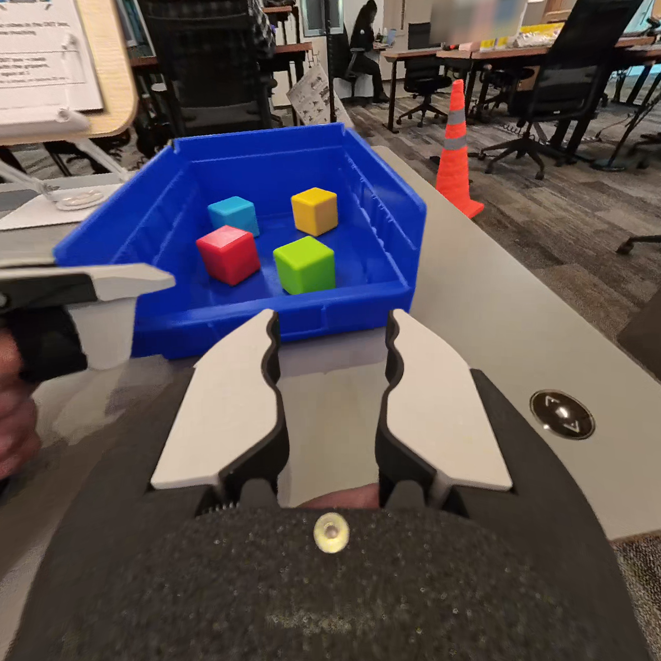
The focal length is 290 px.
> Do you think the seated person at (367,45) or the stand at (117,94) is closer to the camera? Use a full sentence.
Between the seated person at (367,45) and the stand at (117,94), the one closer to the camera is the stand.
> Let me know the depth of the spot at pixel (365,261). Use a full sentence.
The camera is separated from the spot at pixel (365,261) by 297 millimetres.
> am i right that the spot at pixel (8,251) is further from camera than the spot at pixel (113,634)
Yes.
